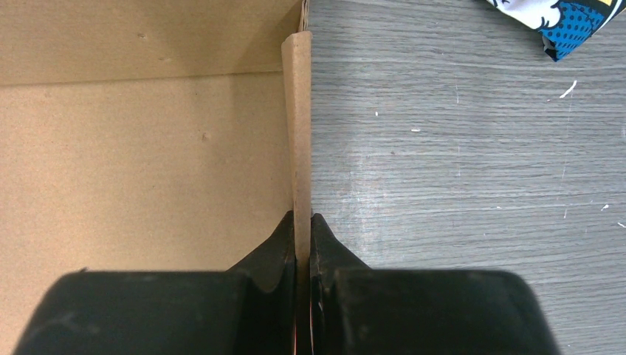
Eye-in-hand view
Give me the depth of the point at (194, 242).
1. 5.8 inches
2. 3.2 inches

1

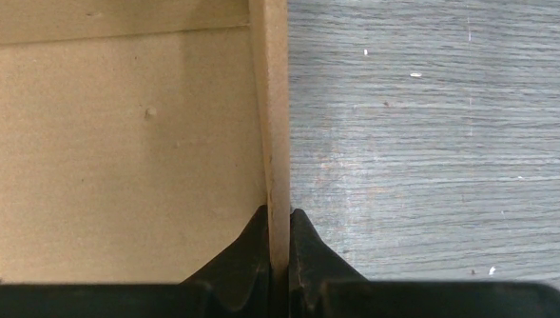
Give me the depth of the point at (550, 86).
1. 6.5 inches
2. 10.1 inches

1

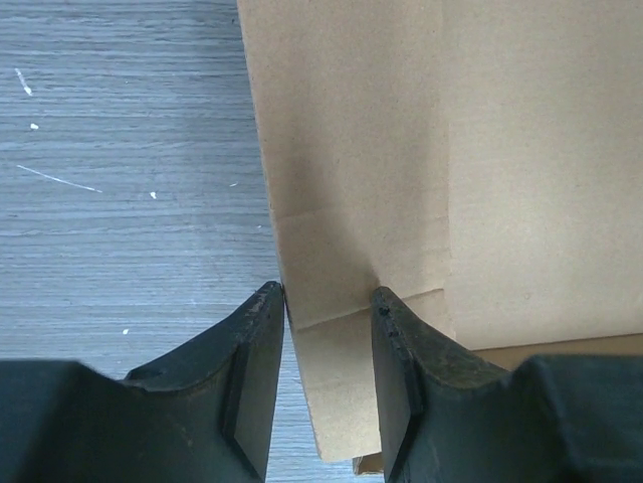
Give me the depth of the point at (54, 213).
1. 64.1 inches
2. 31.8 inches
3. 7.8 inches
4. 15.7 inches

3

